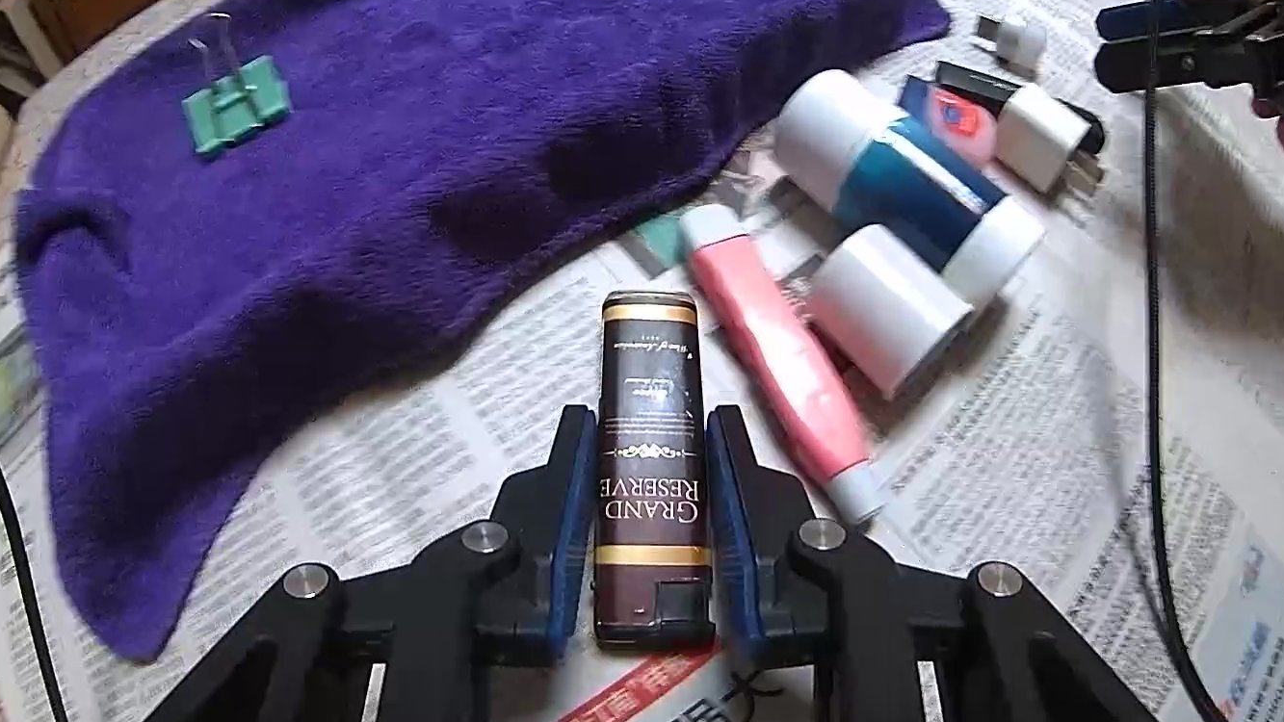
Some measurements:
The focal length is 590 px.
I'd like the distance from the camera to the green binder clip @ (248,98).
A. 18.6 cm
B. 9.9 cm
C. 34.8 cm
A. 18.6 cm
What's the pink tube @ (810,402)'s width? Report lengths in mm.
17 mm
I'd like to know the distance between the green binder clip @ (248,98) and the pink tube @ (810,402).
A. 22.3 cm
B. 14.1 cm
A. 22.3 cm
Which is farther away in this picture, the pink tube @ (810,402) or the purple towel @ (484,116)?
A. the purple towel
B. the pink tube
A. the purple towel
